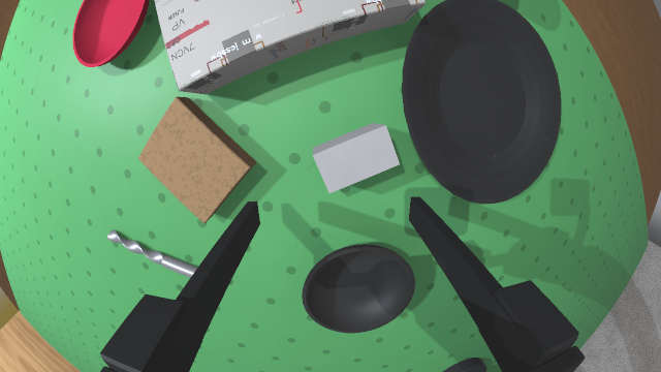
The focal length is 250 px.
- Could you estimate how much farther the bowl @ 358,288 is from the camera than the plate @ 480,99 in centimetres? Tell me briefly.
- 4.1 cm farther.
- Could you estimate how much farther the point at 522,211 is from the camera than the point at 356,166 in centimetres? Tell me briefly.
- 5.8 cm farther.
- how far apart the box @ 195,158 and the bowl @ 358,288
[centimetres] Tell me briefly.
- 17.1 cm or so.
- Are the camera and the block @ 355,156 less than 8.2 cm apart? Yes or no?
- no
- Who is nearer to the camera, the point at 144,237 or the box @ 195,158? Answer in a sentence.
- It looks like the box @ 195,158 is nearer.
- Is the point at 453,165 in excess of 8 cm from the lens? Yes or no?
- yes
- Please report the distance between the lens and the point at 276,59. [centimetres] Answer in a sentence.
- I'd say 15.4 cm.
- Find the depth of the point at 444,119. [centimetres] Answer in a sentence.
- It's about 17.6 cm away.
